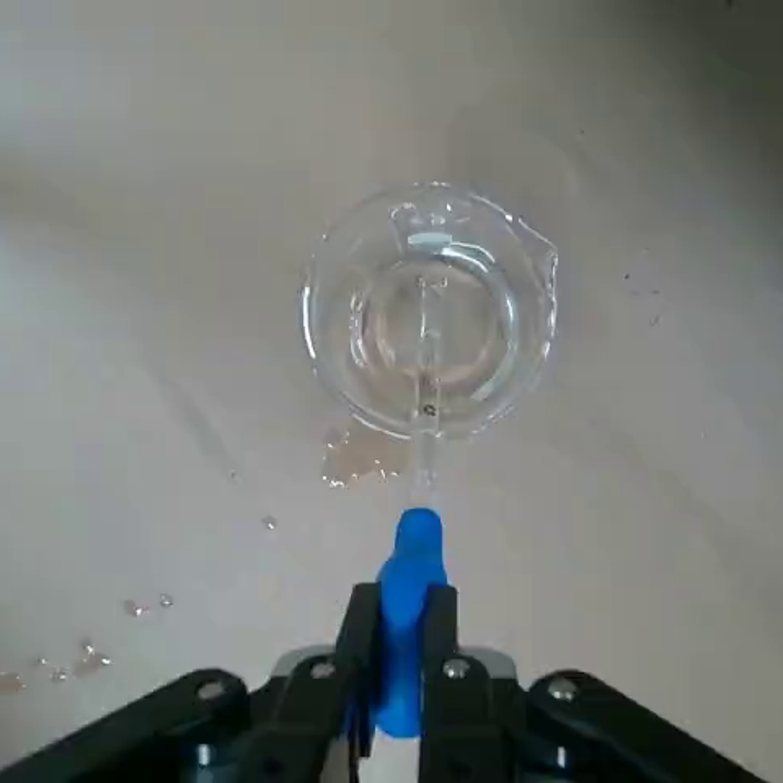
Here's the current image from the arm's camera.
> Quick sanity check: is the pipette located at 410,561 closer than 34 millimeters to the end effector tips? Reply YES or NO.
YES
